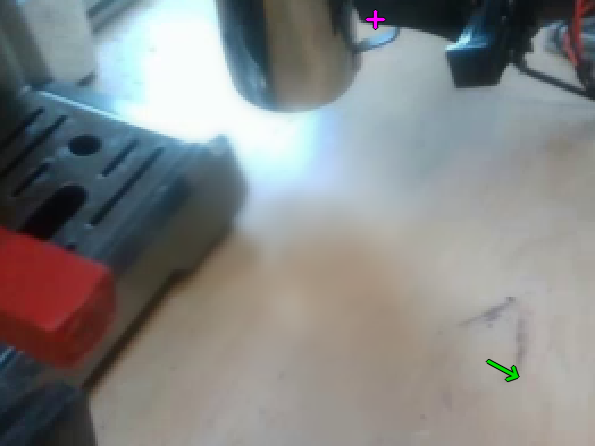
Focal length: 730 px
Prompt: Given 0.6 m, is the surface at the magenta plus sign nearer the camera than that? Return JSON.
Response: {"value": true}

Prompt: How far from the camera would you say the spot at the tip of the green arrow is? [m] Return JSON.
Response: {"value_m": 0.371}

